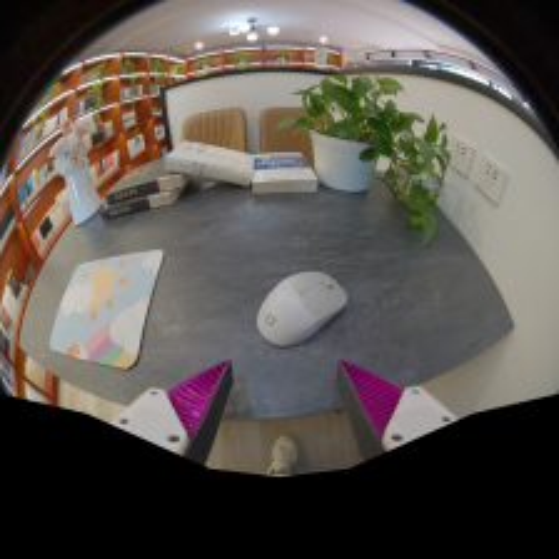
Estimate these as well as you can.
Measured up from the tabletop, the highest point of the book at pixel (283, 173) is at 3.0 centimetres.
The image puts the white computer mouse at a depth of 21.9 centimetres.
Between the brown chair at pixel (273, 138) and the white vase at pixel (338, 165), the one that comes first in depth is the white vase.
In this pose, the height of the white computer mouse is 4.1 centimetres.
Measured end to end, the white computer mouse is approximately 9.6 centimetres.
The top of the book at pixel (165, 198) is 3.0 centimetres above the tabletop.
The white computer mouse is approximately 6.3 centimetres in width.
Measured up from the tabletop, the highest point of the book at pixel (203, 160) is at 10.2 centimetres.
